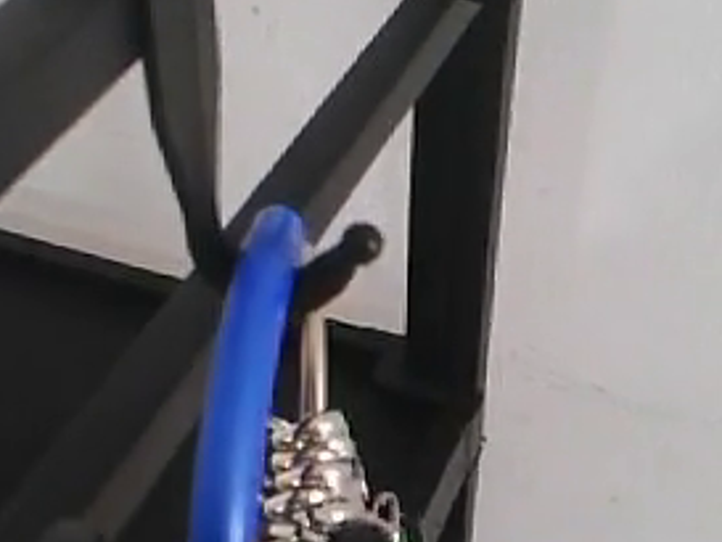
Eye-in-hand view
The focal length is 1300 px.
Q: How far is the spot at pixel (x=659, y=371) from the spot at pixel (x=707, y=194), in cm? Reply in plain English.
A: The spot at pixel (x=659, y=371) and the spot at pixel (x=707, y=194) are 6.7 centimetres apart.
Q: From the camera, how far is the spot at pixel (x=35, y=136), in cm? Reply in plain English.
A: Relative to the camera, the spot at pixel (x=35, y=136) sits at a depth of 12.0 centimetres.
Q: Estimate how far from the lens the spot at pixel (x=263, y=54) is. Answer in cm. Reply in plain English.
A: From the lens, the spot at pixel (x=263, y=54) is about 37.5 centimetres away.
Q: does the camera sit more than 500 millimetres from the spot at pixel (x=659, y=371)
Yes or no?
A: no
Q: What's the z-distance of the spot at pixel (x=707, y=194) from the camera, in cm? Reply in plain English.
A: The estimated depth of the spot at pixel (x=707, y=194) from the camera is 35.4 centimetres.
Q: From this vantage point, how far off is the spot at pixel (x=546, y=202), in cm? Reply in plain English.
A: From where the picture was taken, the spot at pixel (x=546, y=202) is about 37.4 centimetres away.
